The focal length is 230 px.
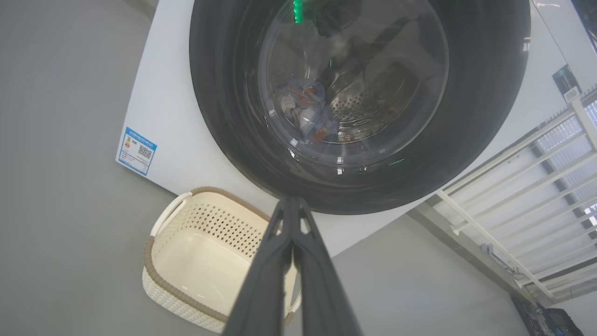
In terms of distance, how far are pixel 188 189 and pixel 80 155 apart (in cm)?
24.1

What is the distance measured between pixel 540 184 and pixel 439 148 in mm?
1491

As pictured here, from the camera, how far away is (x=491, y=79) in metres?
0.292

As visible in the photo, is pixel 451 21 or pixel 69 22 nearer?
pixel 451 21

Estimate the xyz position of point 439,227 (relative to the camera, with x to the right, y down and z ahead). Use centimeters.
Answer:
(84.7, 38.4, 135.4)

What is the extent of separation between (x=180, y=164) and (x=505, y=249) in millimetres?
2039

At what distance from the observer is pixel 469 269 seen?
4.549 ft

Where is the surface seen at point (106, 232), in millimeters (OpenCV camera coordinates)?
(-367, 132, 422)

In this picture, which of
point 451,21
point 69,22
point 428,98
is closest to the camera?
point 451,21

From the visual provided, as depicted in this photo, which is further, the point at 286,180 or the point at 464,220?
the point at 464,220

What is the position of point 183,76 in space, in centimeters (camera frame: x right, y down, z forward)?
(-18.8, -14.3, 37.0)

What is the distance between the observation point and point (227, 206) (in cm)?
50.0

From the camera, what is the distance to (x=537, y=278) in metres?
1.581

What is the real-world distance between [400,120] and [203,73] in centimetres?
33.1

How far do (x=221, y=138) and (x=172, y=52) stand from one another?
15.4cm

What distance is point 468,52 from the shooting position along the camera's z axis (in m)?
0.289

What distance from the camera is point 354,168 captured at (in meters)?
0.426

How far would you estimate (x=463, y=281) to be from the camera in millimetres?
1243

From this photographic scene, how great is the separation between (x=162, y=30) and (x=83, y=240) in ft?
1.273

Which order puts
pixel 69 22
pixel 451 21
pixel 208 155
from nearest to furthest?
pixel 451 21 → pixel 208 155 → pixel 69 22

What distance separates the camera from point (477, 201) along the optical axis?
4.443ft

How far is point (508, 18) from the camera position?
0.804 ft

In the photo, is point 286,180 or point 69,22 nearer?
point 286,180
